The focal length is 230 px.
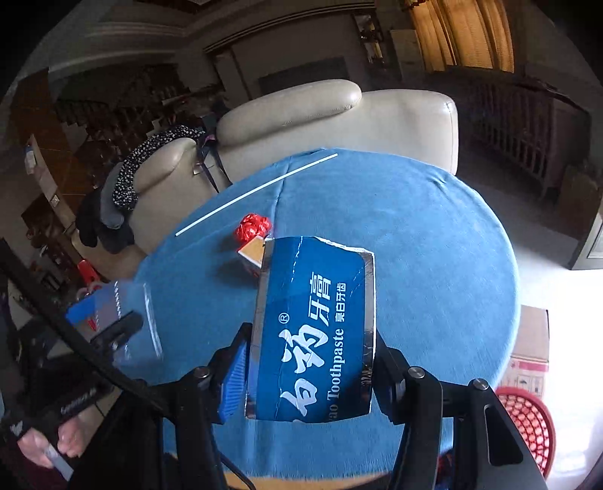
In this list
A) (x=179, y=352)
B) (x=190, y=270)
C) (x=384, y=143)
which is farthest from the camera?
(x=384, y=143)

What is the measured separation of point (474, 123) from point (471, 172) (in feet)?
2.29

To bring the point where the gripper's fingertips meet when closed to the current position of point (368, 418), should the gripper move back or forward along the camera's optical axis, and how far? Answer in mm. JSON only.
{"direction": "forward", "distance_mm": 65}

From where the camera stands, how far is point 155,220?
38.01 inches

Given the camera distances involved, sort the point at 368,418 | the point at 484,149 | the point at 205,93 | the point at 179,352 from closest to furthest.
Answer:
the point at 368,418, the point at 179,352, the point at 484,149, the point at 205,93

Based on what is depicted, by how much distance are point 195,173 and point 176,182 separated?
10.6 cm

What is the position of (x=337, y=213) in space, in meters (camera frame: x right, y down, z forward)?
(0.063, -0.106, 0.455)

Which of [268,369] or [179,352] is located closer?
[268,369]

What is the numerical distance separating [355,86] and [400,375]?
83.9cm

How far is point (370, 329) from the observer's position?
3.76 inches

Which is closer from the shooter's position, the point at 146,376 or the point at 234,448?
the point at 234,448

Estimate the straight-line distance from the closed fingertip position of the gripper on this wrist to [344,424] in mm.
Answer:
150

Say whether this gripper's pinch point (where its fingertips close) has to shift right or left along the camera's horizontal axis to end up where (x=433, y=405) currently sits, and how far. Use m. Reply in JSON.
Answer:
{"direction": "right", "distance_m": 0.039}

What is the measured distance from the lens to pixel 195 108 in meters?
2.43

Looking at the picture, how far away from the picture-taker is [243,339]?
0.10 metres

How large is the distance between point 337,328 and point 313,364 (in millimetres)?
18

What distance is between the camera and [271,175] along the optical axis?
70.2 cm

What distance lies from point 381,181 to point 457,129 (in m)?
0.52

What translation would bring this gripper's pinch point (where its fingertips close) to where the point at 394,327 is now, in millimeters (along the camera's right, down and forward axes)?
(107, 38, 130)

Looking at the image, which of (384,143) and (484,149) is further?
(484,149)

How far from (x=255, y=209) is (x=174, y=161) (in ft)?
1.82

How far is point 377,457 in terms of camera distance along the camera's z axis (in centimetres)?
16.2

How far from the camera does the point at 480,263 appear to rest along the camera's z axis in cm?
27.2

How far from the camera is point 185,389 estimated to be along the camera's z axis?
0.209 feet

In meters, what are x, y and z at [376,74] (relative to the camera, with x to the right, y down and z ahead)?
(1.325, -3.572, 3.059)

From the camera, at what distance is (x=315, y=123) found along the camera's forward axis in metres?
0.67

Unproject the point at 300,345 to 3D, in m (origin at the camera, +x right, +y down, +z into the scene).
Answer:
(-0.002, 0.033, 0.094)
